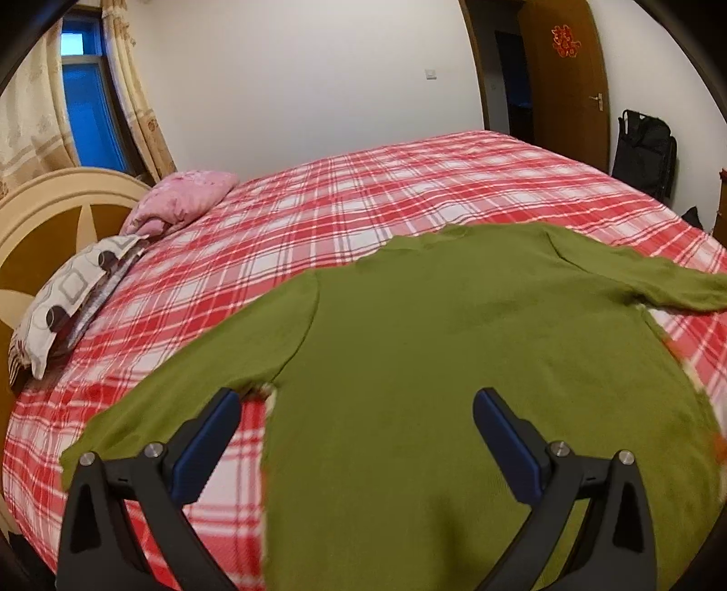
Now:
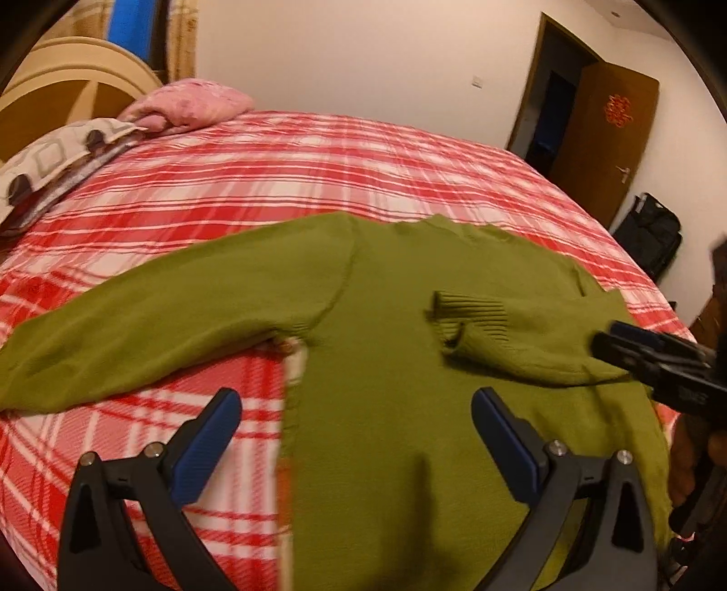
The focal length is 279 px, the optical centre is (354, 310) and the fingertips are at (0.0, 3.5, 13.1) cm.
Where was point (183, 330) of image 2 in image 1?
[201, 395]
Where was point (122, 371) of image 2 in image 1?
[167, 431]
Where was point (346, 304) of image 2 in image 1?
[307, 348]
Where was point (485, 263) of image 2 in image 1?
[443, 265]
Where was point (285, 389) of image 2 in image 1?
[265, 420]
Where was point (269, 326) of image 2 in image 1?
[248, 380]
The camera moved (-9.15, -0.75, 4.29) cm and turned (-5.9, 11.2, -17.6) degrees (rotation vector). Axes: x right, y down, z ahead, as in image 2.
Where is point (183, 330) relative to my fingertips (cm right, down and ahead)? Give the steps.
Same point in image 1: (201, 395)
Lens distortion: too large to triangulate
Depth by eye: about 15.5 cm
Right of the camera: about -11.0 cm
Down from the camera: about 1.3 cm
From the fingertips = (right, down, depth) - fingertips = (-11.0, 1.3, 15.5) - (0.0, 3.5, 13.1) = (-11.0, -2.2, 2.4) cm
Between the fingers? no
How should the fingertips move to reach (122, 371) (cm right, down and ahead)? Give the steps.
Same point in image 1: (167, 431)
Lens distortion: too large to triangulate
Depth by eye: about 12.9 cm
Right of the camera: about -14.8 cm
Down from the camera: about 3.9 cm
From the fingertips = (right, down, depth) - fingertips = (-14.8, 3.9, 12.9) - (0.0, 3.5, 13.1) = (-14.8, 0.4, -0.2) cm
Between the fingers? no
